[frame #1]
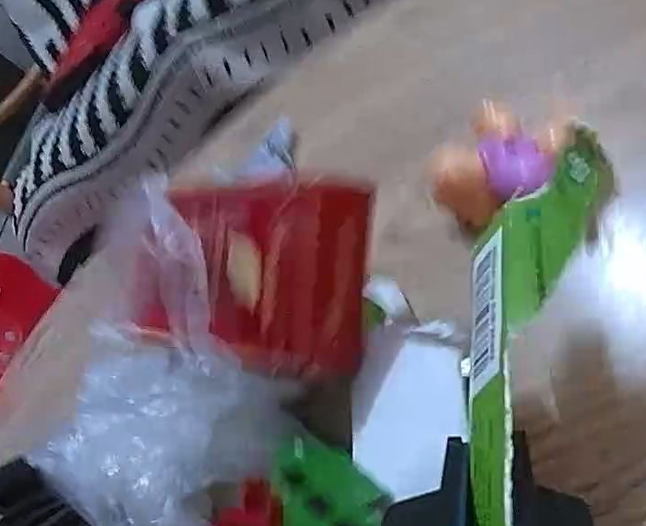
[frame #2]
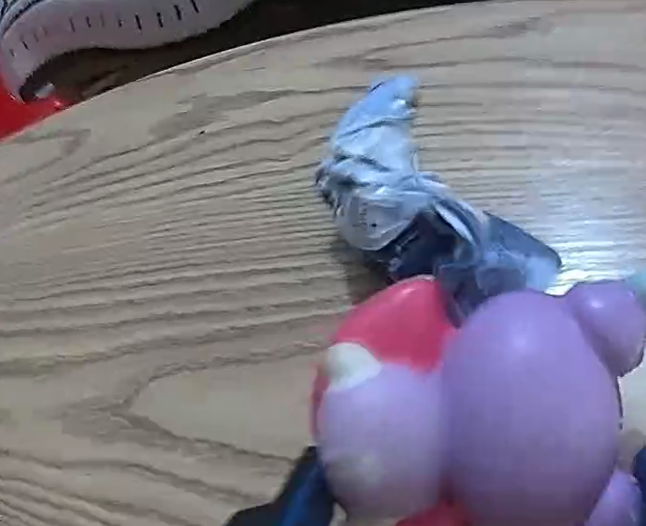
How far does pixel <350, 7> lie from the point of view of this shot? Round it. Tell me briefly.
It's roughly 63 centimeters from the lens.
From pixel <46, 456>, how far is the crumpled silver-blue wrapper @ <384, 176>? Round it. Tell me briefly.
About 17 centimeters apart.
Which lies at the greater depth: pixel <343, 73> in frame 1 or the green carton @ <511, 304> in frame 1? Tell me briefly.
Pixel <343, 73> in frame 1 is farther.
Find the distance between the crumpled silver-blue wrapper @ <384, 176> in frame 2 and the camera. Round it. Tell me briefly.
16 centimeters.
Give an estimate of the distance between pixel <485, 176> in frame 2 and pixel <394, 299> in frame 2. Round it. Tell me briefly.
9 centimeters or so.
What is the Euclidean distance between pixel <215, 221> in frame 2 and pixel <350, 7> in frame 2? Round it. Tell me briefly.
Estimated: 50 centimeters.
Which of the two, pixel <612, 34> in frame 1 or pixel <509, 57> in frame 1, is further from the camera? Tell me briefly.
pixel <509, 57> in frame 1
